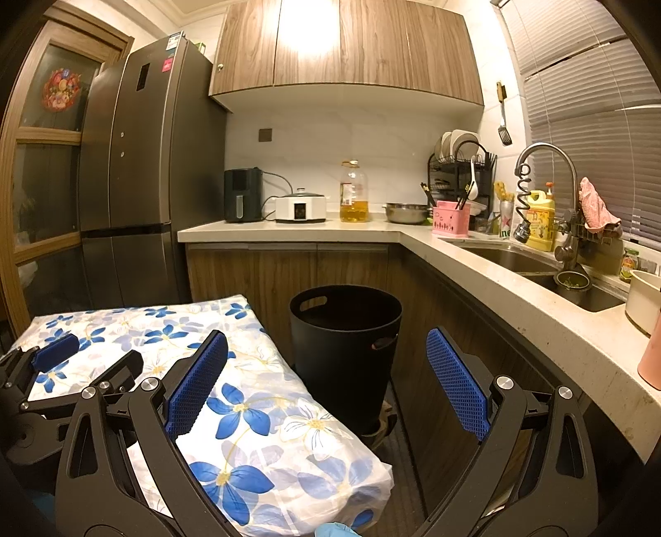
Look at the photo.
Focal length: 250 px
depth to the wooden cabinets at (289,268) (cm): 103.1
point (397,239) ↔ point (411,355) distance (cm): 44.6
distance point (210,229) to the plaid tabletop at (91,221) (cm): no plaid tabletop in this image
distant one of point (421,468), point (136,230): point (136,230)
